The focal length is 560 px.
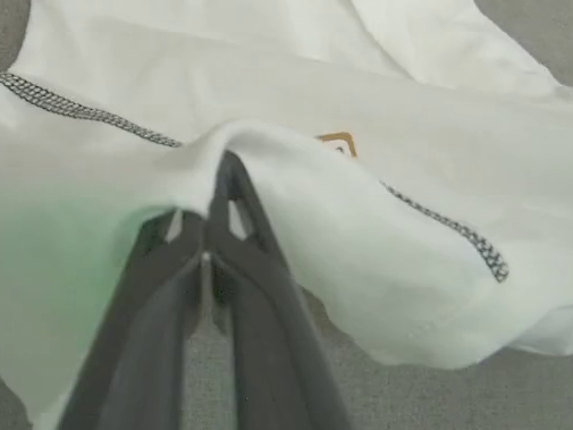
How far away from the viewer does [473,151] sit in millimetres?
281

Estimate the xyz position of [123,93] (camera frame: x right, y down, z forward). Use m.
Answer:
(-0.071, -0.053, 0.233)

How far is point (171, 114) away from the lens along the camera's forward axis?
0.240 metres

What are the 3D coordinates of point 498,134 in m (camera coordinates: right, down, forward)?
(0.097, -0.038, 0.276)

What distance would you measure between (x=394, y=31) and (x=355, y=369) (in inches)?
7.30

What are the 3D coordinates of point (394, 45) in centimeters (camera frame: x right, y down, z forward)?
(6.1, -9.7, 32.2)

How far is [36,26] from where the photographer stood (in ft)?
0.736

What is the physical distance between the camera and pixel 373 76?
283mm

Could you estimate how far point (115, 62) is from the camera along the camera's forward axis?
0.236 metres

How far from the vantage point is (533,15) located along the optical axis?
0.432 m

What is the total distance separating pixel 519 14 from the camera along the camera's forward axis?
0.424 meters

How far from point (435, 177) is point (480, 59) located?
0.371ft

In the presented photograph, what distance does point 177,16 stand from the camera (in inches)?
10.23

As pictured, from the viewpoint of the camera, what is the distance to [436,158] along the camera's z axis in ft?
0.927
